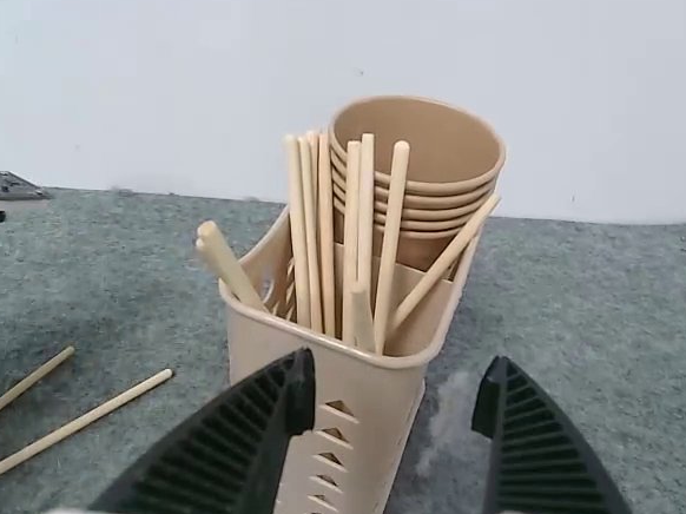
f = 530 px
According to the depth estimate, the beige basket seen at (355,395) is 173 millimeters from the camera.
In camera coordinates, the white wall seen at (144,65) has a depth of 426 millimeters.
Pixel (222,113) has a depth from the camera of 453 millimeters.
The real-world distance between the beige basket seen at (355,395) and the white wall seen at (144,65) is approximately 358 millimeters.
